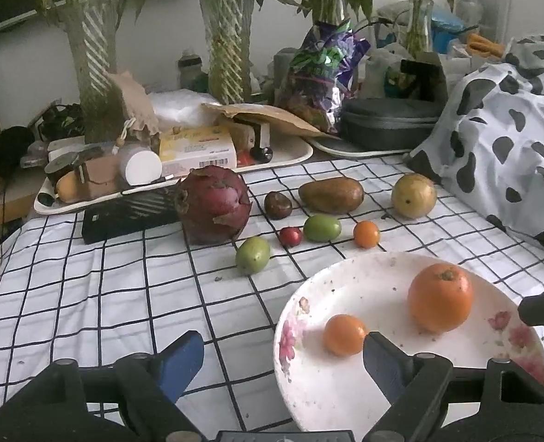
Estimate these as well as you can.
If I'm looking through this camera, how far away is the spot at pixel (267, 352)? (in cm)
23.6
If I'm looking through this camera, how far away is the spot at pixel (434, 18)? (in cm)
96.1
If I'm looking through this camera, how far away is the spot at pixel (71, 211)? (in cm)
40.4
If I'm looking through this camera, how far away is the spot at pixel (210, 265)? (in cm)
31.9
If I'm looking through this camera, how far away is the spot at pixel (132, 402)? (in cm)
7.0
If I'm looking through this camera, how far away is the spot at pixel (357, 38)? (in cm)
53.5
